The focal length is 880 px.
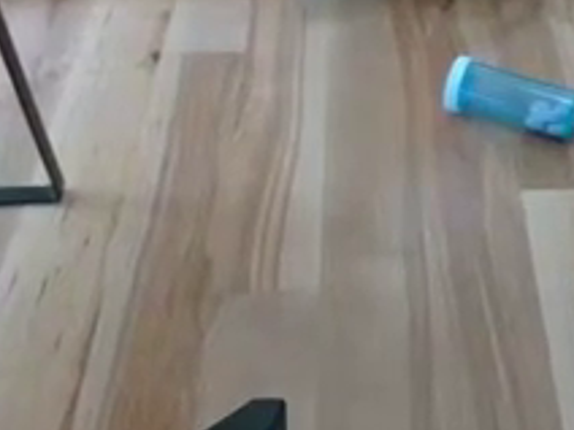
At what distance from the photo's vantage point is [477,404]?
309 millimetres

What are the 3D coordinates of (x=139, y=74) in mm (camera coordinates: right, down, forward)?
(-74, -72, 476)

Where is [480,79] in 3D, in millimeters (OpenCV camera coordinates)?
(91, -63, 411)

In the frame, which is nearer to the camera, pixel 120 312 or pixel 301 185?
pixel 120 312

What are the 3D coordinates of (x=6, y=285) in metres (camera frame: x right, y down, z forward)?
(-0.113, 0.030, 0.375)

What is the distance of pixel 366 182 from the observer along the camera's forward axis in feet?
1.307

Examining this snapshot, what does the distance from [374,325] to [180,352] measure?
2.97 inches

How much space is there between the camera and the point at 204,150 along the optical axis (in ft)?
1.395

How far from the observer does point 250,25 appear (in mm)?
499

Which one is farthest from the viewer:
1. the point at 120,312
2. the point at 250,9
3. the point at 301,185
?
the point at 250,9

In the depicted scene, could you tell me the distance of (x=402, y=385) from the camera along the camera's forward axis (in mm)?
318

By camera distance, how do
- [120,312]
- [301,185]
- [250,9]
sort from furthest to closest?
1. [250,9]
2. [301,185]
3. [120,312]

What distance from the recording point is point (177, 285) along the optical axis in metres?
0.365

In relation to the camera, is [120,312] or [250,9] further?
[250,9]

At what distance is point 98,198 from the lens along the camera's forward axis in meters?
0.409

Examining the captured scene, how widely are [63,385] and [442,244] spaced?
0.524 feet

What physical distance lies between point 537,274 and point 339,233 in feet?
0.280

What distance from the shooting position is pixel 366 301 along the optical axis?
348mm

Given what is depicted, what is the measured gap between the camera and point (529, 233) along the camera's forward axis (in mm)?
366

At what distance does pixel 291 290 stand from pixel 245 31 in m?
0.191

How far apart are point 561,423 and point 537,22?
25.6 cm

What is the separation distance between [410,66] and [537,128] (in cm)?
8.3
